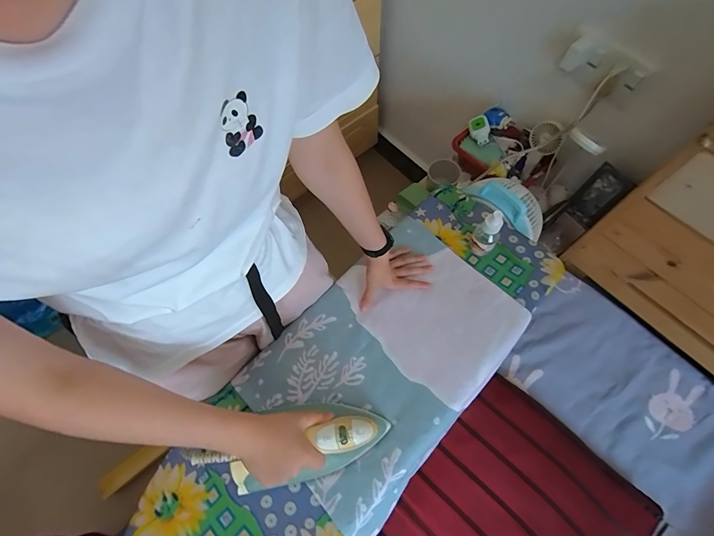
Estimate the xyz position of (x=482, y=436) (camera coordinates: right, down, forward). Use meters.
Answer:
(0.252, 0.338, 0.684)

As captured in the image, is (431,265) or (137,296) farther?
(431,265)

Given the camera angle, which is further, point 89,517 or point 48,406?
point 89,517

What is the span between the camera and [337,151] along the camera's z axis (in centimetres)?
39.6

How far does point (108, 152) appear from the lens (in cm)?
21.0

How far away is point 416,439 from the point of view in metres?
0.541

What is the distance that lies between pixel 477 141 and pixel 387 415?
2.428 feet

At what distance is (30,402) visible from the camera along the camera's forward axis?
11.05 inches

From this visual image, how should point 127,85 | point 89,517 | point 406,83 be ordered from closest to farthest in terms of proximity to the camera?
1. point 127,85
2. point 406,83
3. point 89,517

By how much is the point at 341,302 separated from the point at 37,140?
1.642ft

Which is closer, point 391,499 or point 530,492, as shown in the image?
point 391,499

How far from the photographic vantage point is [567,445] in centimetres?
67.8

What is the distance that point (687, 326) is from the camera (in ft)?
2.310

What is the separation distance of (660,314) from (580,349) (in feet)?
0.574

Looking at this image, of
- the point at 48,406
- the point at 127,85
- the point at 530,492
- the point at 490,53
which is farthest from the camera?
the point at 490,53

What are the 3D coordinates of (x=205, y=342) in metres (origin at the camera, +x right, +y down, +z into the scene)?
(-0.202, 0.099, 0.455)

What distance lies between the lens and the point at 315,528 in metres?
0.504

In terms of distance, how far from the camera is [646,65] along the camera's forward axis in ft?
2.064

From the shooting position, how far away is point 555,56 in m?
0.752

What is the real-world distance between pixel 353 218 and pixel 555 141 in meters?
0.654

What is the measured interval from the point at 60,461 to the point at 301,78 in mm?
2580

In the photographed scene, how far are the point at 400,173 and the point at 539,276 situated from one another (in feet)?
3.200

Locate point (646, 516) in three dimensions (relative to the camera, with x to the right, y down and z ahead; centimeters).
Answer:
(54.2, 46.4, 63.8)
